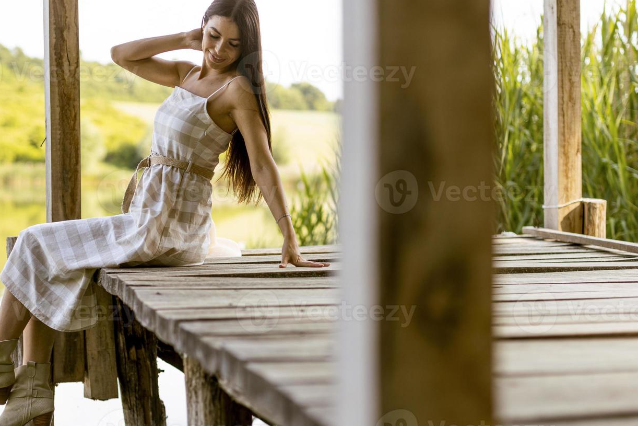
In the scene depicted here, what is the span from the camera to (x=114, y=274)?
2.06 m

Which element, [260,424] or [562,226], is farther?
[260,424]

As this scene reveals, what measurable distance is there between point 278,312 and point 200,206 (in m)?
0.90

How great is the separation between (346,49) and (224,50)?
1.68 m

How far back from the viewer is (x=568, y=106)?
3.28 m

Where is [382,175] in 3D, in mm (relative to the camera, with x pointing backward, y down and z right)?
(-647, -32, 54)

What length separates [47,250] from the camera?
217 centimetres

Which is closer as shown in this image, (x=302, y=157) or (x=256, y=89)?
(x=256, y=89)

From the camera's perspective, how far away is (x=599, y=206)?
10.9 ft

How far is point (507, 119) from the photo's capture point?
3.99 metres

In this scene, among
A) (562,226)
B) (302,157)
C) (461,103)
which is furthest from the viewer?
(302,157)

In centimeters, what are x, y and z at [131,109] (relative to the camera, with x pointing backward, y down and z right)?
(-1701, -235, -425)

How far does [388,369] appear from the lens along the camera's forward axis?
0.65 m

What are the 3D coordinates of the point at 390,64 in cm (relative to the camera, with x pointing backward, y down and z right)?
(-64, -13, 6)

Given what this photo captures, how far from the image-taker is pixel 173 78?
253cm

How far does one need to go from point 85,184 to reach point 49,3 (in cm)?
1762

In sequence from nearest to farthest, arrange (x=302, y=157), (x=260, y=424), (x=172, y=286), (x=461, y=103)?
(x=461, y=103), (x=172, y=286), (x=260, y=424), (x=302, y=157)

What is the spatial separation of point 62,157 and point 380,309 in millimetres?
2136

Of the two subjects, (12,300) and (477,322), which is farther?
(12,300)

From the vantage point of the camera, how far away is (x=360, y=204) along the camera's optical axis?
2.17 ft

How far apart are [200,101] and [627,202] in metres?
2.43

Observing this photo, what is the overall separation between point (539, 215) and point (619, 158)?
2.09ft

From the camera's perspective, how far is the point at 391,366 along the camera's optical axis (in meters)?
0.65
